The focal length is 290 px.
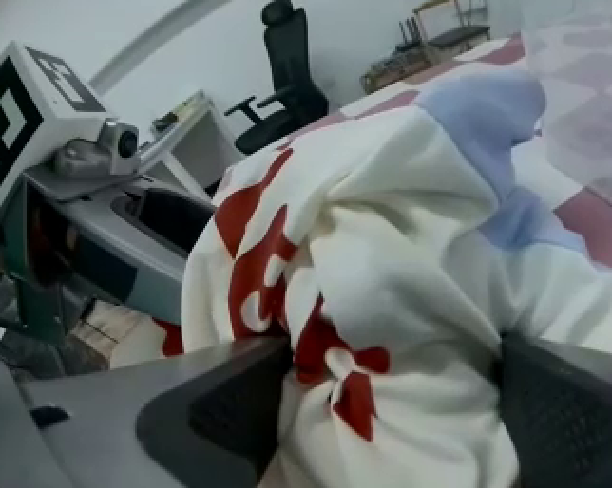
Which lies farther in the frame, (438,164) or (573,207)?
(573,207)

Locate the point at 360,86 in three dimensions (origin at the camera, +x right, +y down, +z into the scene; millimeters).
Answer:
(406, -1347, 2203)

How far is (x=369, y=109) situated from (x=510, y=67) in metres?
0.181

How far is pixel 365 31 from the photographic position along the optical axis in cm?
188.8

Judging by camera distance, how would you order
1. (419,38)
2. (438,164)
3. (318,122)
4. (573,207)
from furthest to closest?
1. (419,38)
2. (318,122)
3. (573,207)
4. (438,164)

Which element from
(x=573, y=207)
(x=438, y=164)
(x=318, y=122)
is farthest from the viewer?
(x=318, y=122)

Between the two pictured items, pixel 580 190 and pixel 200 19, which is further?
pixel 200 19

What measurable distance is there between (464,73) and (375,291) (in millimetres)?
339

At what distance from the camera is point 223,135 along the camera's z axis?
98.40 inches

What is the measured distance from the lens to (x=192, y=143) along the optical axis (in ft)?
8.299

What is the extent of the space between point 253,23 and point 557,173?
2483 mm

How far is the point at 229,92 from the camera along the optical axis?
2261 mm

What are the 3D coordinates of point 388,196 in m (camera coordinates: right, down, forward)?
(0.024, -0.014, 0.082)

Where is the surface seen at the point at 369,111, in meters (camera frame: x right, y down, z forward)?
(0.073, -0.165, 0.326)

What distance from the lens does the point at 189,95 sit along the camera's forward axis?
2277 millimetres

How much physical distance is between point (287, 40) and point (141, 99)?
1.496m

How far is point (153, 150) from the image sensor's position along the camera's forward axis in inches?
65.05

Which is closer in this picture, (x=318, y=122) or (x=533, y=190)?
(x=533, y=190)

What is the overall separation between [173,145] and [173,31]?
3.481ft

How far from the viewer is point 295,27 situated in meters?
1.442

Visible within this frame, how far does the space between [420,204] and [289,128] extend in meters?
1.659

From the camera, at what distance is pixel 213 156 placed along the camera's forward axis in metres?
2.628

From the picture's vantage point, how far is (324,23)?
6.139ft
